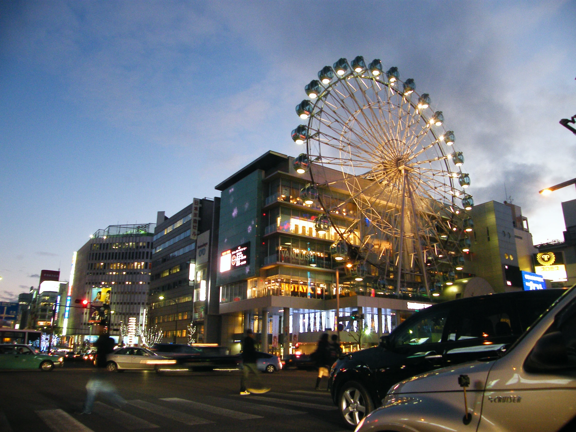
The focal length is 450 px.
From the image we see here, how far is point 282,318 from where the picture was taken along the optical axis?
53969 millimetres

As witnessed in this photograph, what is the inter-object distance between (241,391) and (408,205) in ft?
93.3

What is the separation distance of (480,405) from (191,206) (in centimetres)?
7820

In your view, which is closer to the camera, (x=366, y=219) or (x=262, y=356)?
(x=262, y=356)

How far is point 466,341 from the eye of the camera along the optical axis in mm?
6148

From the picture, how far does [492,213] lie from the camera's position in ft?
237

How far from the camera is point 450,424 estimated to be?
9.10ft

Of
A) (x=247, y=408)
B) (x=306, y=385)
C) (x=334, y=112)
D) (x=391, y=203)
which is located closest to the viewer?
(x=247, y=408)

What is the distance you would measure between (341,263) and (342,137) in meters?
27.0

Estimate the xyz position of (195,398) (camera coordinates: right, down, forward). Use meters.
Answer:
(-2.40, 4.74, 11.77)

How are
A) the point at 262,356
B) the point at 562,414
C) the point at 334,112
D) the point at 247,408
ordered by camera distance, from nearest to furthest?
the point at 562,414
the point at 247,408
the point at 262,356
the point at 334,112

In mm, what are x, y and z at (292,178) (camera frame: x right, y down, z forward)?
(596, -4658, 56281)

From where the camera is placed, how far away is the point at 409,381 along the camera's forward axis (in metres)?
3.30

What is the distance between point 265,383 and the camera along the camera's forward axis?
17312 millimetres

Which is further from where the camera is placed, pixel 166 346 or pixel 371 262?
pixel 371 262

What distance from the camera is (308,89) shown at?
31.0 m

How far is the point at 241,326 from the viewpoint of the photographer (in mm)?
60938

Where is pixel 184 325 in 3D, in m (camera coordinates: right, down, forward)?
(-16.86, 17.75, 73.69)

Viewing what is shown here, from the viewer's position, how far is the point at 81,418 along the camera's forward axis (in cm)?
863

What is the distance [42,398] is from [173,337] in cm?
6863

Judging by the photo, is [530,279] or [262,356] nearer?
[262,356]

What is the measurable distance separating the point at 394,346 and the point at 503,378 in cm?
431

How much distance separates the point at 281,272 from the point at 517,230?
46.4 meters
